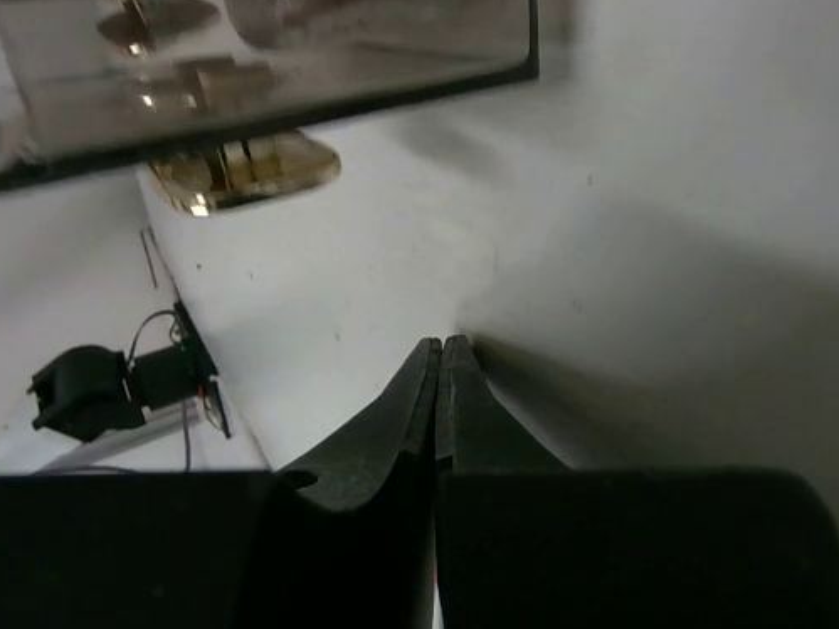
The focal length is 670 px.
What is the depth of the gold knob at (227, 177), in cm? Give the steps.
Actual size ~ 2.6 cm
Endpoints: (164, 191), (336, 154)
Size in the image = sqrt((336 - 164)**2 + (191 - 154)**2) = 176 px
Depth = focal length * actual size / size in the image = 670 * 2.6 / 176 = 9.9 cm
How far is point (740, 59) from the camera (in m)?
0.07
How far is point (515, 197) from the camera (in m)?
0.12
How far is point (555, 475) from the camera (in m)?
0.03
